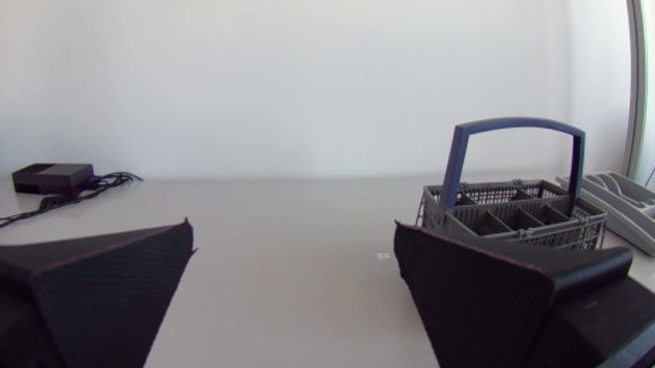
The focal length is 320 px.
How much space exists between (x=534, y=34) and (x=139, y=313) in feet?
3.667

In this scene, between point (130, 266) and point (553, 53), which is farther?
point (553, 53)

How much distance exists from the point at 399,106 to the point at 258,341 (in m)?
0.668

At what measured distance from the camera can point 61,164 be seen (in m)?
0.653

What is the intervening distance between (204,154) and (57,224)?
410 millimetres

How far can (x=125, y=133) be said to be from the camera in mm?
724

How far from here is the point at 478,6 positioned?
736 millimetres

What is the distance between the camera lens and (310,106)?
770 millimetres

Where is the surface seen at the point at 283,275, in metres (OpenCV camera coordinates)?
(-0.056, 0.123, 0.415)

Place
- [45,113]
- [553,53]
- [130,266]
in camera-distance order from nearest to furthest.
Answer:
[130,266] → [45,113] → [553,53]

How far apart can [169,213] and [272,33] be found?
0.477 metres

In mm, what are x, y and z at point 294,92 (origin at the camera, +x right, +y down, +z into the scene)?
(-77, -221, 754)

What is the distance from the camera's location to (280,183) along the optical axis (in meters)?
0.780

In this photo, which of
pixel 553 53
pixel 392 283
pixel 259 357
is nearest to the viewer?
pixel 259 357

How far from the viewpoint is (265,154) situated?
2.600ft

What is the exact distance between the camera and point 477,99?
0.821 metres

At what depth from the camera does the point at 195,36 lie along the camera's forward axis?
0.675 meters

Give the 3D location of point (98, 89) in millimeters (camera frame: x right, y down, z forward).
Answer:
(-613, -241, 674)

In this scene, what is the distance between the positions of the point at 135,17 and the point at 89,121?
0.314 meters

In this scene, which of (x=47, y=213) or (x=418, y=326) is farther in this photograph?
(x=47, y=213)

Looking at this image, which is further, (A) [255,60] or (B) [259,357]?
(A) [255,60]

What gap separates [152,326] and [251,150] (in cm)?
73.8

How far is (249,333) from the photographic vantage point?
1.001 feet
